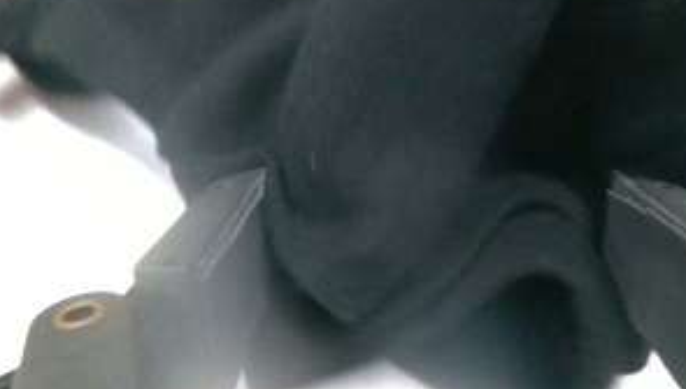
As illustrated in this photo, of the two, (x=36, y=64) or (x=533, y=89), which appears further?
(x=36, y=64)

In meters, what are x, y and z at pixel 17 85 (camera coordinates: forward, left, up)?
(0.155, 0.094, 0.032)

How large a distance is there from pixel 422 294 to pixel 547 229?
0.079 ft

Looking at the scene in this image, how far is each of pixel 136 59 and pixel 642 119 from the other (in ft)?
0.33

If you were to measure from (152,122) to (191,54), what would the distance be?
1.8 cm

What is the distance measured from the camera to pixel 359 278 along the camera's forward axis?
0.08 meters

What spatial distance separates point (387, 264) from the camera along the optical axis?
3.26 inches

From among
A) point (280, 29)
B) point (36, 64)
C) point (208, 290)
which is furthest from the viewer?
point (36, 64)

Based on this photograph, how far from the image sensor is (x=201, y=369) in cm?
7.2

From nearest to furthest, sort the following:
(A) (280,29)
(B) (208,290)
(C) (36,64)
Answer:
(B) (208,290) < (A) (280,29) < (C) (36,64)

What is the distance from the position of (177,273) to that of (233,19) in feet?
0.17

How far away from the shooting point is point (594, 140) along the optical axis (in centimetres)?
8.6

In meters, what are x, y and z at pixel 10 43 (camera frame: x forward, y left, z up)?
(0.126, 0.078, 0.036)

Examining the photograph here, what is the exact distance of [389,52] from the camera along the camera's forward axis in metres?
0.08

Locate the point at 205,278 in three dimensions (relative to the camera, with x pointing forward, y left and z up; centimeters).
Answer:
(6.9, 1.8, -1.1)

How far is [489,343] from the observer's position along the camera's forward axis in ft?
0.29

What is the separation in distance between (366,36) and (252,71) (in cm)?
2.6

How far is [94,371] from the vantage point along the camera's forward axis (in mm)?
59

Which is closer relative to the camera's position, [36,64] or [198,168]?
[198,168]

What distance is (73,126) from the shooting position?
14.3cm

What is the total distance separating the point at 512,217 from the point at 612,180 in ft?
0.07

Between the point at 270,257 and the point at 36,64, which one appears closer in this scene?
the point at 270,257

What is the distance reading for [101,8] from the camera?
114 mm
